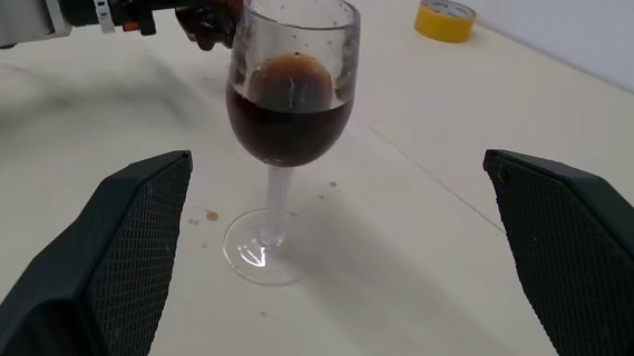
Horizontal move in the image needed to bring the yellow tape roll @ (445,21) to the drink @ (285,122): left.
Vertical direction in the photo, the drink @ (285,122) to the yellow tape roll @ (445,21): up.
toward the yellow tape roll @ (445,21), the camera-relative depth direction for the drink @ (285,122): farther
